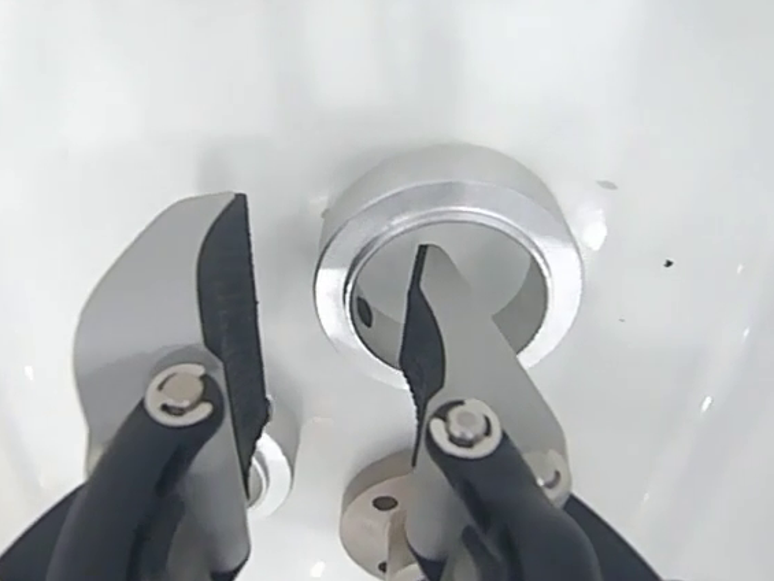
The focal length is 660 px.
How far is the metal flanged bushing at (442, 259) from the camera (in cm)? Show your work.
Actual span ≈ 4.9 cm
Edges: (316, 275), (577, 244)
Apparent span = √((577 - 316)² + (275 - 244)²) = 263 px
Depth = focal length × actual span / apparent span = 660 × 4.9 / 263 = 12.3 cm
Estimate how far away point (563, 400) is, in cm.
15.5
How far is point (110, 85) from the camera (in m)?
0.12
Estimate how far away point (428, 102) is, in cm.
11.8
